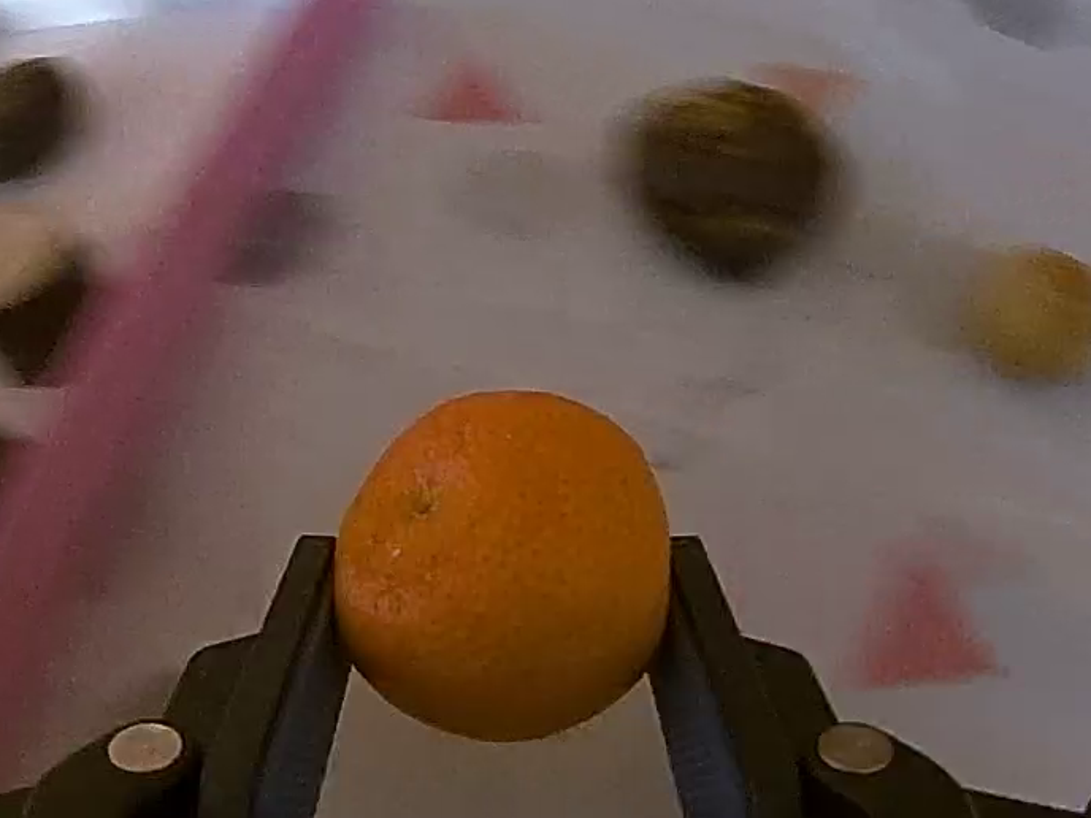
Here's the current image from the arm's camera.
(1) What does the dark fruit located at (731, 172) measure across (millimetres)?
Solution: 46 millimetres
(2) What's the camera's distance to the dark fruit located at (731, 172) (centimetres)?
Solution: 19.2 centimetres
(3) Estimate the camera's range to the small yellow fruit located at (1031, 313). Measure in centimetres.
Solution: 16.3 centimetres
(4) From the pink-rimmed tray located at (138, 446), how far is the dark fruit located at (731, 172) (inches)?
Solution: 5.3 inches
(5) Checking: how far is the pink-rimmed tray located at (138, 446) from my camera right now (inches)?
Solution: 7.6 inches
